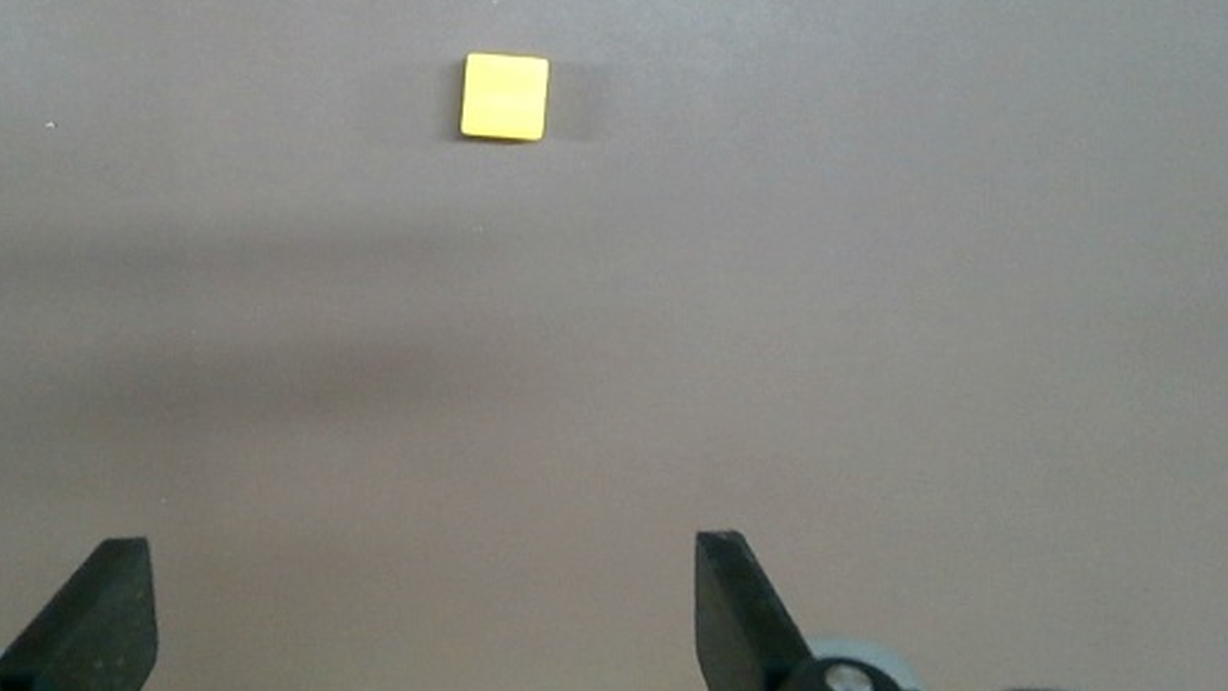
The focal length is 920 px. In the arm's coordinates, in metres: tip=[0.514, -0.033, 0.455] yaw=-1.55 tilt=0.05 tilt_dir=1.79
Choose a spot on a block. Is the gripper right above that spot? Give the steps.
Block: at (504, 86)
Going straight down, the gripper lands at: (493, 218)
Offset right in the image ≈ 0.009 m
Offset up in the image ≈ 0.087 m
Image right, in the arm's axes = (cos(yaw), sin(yaw)) = (cos(-1.55), sin(-1.55)) = (0.021, -1.000)
Image up, in the arm's axes = (-sin(yaw), cos(yaw)) = (1.000, 0.021)
Move = offset right × image right + offset up × image up = 0.009 × (0.021, -1.000) + 0.087 × (1.000, 0.021) = (0.087, -0.007) m
Target = tip + move = (0.514, -0.033) + (0.087, -0.007) = (0.601, -0.040) m
Length of the move = √(0.087² + (-0.007)²) = 0.087 m
Lined up (within 0.02 m)? 0.087 ≥ 0.02, so no
